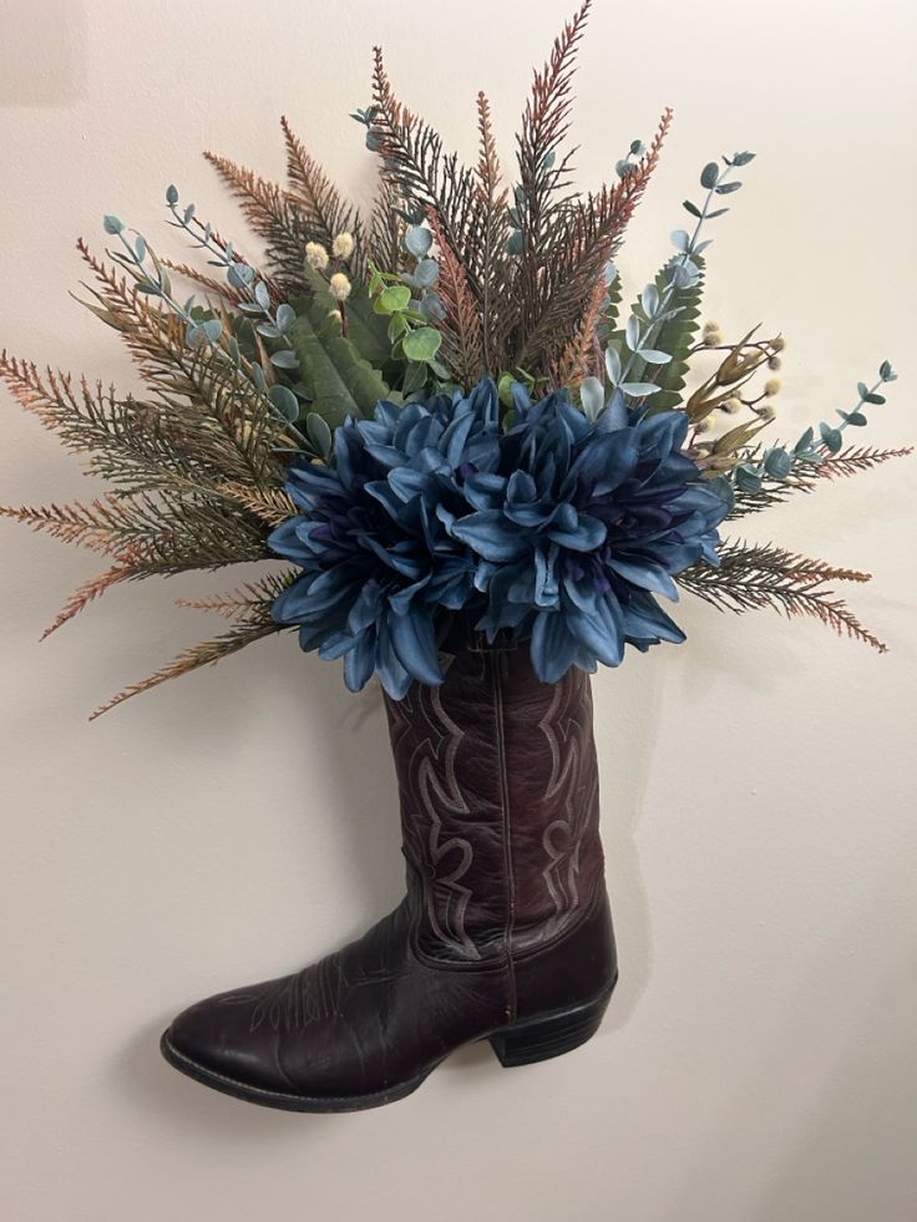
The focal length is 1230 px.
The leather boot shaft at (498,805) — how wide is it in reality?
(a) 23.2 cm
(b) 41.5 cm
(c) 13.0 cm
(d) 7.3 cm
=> c
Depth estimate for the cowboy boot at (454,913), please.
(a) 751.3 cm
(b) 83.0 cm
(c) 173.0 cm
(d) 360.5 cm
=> b
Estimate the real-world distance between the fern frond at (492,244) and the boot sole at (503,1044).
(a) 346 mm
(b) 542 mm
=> b
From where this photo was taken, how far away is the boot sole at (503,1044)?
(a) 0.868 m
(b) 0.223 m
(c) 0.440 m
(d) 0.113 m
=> a
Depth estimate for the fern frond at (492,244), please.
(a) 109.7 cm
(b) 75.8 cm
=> b
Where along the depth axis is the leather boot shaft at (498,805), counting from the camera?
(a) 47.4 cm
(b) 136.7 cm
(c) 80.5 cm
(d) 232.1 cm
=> c
